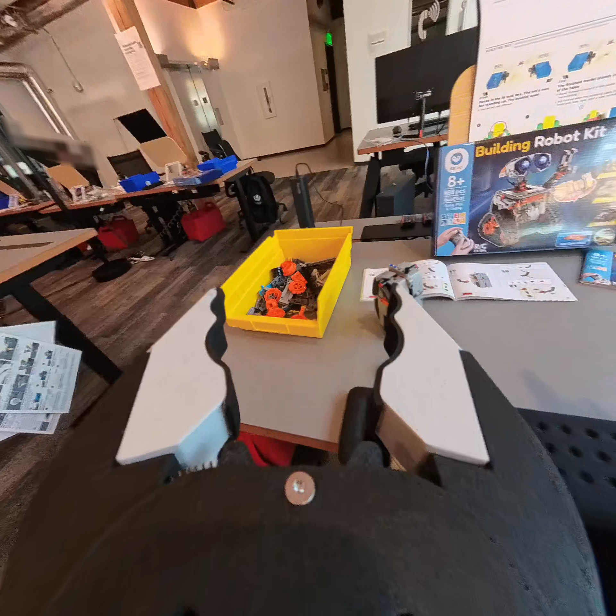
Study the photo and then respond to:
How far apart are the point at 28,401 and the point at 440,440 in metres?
1.476

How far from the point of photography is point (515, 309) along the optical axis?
453mm

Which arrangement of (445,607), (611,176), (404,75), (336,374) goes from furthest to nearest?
(404,75) → (611,176) → (336,374) → (445,607)

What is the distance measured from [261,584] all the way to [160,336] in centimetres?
200.8

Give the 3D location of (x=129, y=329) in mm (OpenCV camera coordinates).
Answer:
(-1316, 160, 1905)

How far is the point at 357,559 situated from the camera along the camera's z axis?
42 mm

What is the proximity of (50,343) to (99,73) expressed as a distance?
599.9 cm

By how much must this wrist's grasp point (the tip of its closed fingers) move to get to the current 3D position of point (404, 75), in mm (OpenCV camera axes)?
(548, -1299, 1310)

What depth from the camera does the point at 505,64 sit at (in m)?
0.514

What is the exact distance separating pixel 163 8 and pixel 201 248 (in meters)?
5.548

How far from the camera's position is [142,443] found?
0.062 m

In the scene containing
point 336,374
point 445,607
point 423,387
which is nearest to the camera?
point 445,607

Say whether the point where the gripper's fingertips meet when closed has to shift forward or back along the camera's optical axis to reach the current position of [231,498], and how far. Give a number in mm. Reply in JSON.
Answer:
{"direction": "back", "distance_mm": 104}

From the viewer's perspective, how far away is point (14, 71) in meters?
4.525

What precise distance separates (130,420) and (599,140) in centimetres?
76.1

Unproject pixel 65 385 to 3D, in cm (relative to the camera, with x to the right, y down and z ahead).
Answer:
(-106.3, 33.8, 113.2)

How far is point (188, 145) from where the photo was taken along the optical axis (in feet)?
10.226

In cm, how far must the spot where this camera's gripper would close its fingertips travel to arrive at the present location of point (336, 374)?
30.0

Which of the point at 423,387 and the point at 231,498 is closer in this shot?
the point at 231,498

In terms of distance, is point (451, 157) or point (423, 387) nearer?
point (423, 387)

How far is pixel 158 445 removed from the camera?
2.42 inches

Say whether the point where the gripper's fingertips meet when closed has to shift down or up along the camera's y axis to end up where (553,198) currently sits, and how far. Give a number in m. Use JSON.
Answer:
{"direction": "up", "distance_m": 0.198}

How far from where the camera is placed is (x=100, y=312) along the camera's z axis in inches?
85.63

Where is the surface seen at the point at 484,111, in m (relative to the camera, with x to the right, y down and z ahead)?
(0.375, -0.417, 0.550)

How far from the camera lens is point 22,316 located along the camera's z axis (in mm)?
2395

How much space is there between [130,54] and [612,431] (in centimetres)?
407.8

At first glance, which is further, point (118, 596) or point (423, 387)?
point (423, 387)
